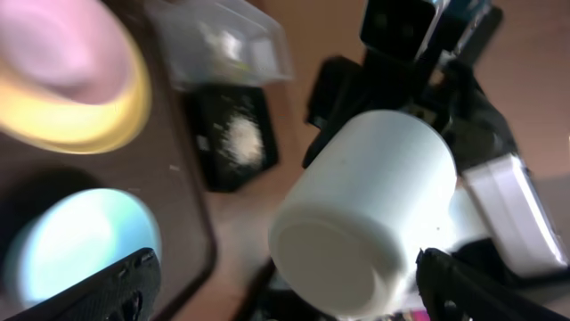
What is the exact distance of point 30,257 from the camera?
245mm

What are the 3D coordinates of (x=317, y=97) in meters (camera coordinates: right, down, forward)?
(0.025, -0.052, 0.237)

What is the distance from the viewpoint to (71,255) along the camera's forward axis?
0.273m

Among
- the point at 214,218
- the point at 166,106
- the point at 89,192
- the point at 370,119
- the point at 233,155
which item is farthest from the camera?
the point at 233,155

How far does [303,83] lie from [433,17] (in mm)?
791

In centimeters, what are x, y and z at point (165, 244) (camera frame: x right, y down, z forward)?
(-16.2, 11.1, 38.3)

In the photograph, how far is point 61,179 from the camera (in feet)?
0.910

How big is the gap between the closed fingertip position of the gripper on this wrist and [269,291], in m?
0.507

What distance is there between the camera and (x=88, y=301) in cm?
6.3

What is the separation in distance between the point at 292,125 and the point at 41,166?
757 millimetres

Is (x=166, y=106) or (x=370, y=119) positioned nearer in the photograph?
(x=370, y=119)

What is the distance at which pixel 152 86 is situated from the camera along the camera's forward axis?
412 millimetres

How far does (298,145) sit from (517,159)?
2.430 feet

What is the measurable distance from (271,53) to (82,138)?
48.3 cm

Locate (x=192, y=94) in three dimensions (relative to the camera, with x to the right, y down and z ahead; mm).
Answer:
(-159, -113, 486)

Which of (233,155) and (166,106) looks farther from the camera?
(233,155)

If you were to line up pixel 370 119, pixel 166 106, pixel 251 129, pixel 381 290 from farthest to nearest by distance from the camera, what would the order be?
pixel 251 129
pixel 166 106
pixel 370 119
pixel 381 290

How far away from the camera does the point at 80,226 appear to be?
0.278 metres

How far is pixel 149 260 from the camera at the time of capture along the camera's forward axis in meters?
0.089

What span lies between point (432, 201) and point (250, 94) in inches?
24.18

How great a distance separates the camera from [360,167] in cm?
10.9

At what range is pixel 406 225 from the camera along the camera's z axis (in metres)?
0.100

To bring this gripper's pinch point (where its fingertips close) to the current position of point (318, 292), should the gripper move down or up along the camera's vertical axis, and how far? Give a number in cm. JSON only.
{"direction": "down", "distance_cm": 1.9}

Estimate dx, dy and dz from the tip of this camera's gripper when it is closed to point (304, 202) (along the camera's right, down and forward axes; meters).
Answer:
(0.007, -0.019, 0.005)

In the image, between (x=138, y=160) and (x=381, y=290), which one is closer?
(x=381, y=290)

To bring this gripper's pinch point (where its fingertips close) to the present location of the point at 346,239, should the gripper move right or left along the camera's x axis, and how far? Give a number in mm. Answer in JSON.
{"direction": "right", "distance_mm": 21}

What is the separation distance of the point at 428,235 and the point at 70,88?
354 millimetres
